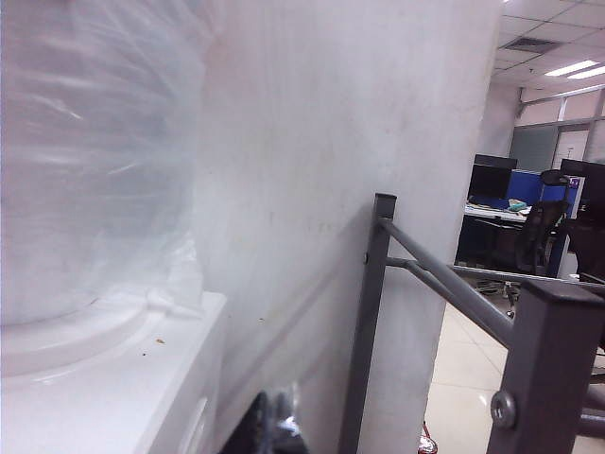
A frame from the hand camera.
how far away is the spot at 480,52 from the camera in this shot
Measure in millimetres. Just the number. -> 444
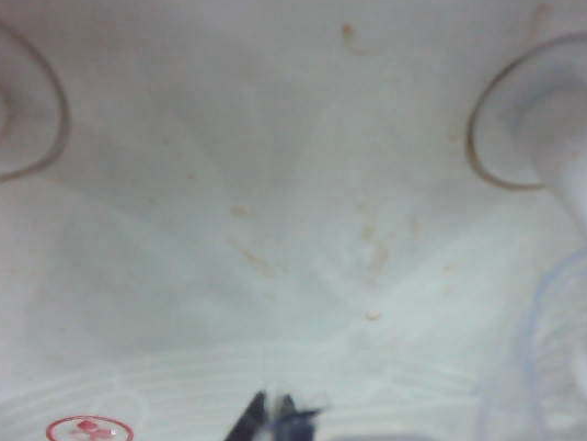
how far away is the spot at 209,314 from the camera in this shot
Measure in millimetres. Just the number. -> 125
